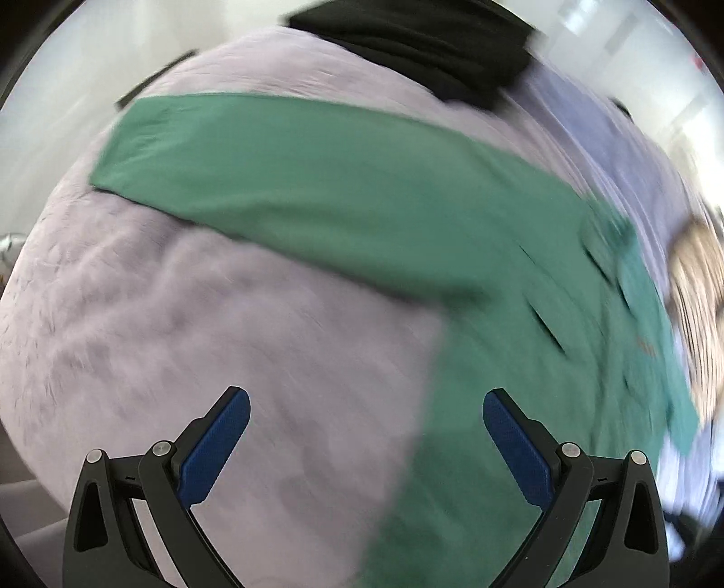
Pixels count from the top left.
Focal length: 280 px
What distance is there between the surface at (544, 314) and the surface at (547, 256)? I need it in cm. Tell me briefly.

Taking depth into account, the surface at (544, 314) and the surface at (547, 256) are 7cm apart.

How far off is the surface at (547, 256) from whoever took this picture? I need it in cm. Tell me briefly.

In camera coordinates, the surface at (547, 256) has a depth of 25cm.

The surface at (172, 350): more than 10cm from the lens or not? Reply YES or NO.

YES

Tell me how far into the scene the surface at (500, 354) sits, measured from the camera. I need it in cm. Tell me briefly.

From the lens, the surface at (500, 354) is about 20cm away.

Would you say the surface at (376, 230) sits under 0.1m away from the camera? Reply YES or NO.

NO

